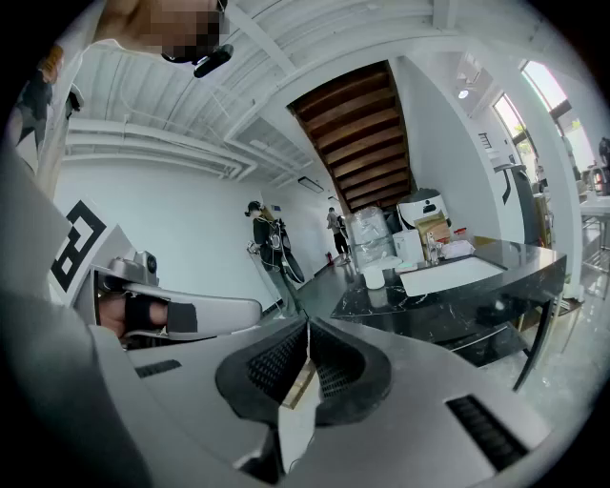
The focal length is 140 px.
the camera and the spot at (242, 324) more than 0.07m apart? yep
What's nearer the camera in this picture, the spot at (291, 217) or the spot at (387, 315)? the spot at (387, 315)
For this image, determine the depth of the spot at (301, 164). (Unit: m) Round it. 2.7m
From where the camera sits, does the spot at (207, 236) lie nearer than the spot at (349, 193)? yep
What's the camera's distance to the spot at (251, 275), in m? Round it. 2.1m
